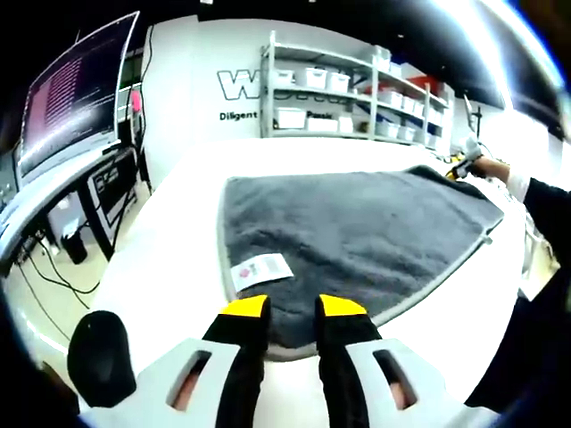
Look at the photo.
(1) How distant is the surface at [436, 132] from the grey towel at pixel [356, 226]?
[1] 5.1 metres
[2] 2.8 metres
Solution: 1
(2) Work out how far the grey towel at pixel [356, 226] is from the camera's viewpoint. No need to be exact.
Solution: 0.2 metres
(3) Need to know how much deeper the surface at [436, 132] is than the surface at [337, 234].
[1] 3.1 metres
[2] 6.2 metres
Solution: 1
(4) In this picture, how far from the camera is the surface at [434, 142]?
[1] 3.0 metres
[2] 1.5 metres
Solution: 1
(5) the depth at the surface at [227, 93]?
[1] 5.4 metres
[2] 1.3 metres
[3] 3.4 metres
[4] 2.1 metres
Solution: 4
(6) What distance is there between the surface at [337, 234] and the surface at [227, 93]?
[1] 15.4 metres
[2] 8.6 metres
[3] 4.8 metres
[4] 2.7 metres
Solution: 4
